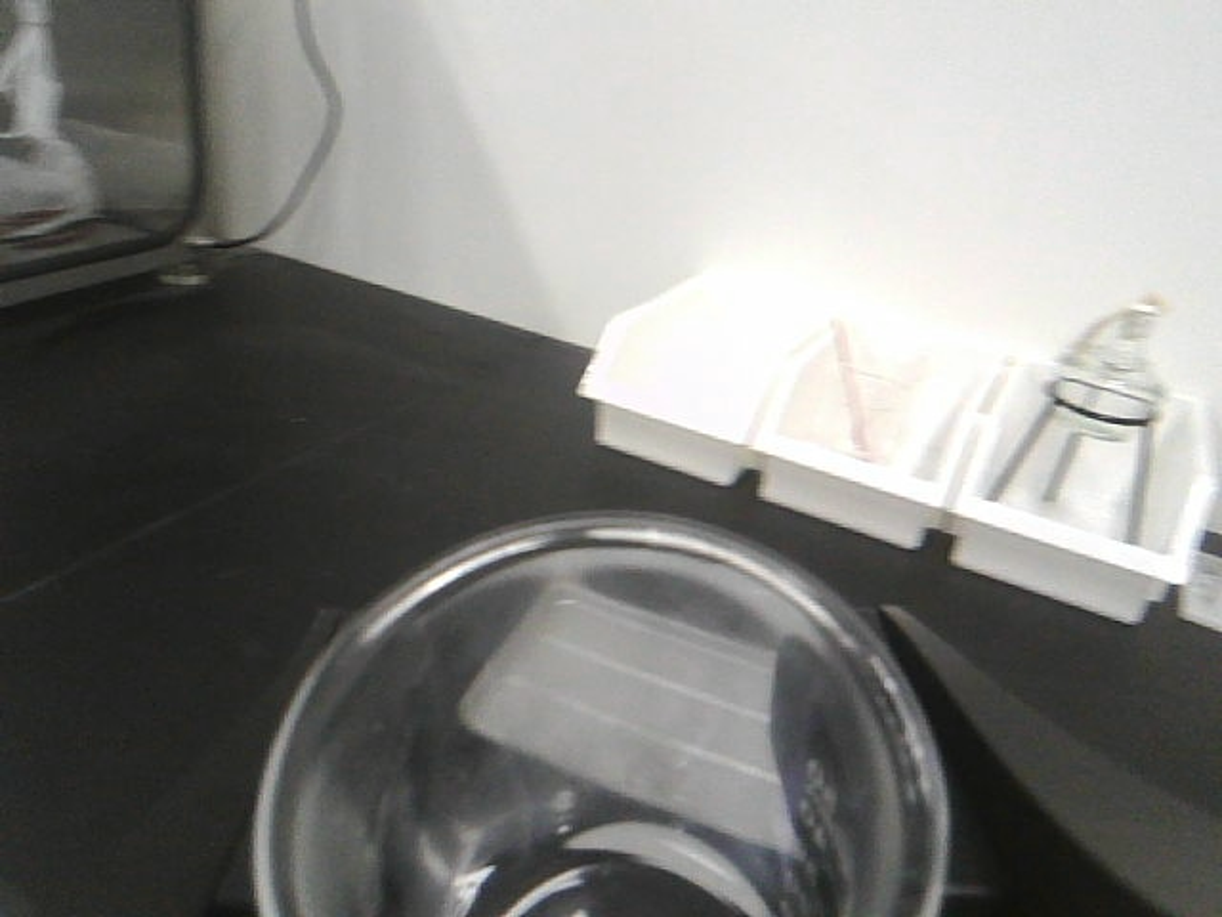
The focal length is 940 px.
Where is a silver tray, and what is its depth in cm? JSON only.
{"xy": [631, 698], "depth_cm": 11.2}
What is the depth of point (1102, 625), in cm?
68.0
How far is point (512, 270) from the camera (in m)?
1.097
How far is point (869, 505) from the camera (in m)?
0.739
